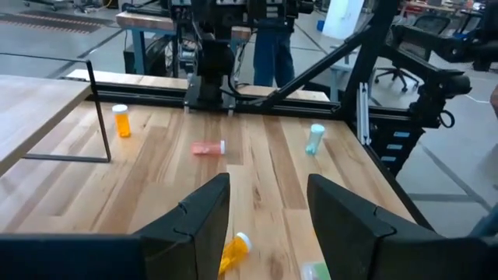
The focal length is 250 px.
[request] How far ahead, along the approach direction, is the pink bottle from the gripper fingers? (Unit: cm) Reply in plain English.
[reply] To be level with the pink bottle, the gripper must still advance 36.7 cm.
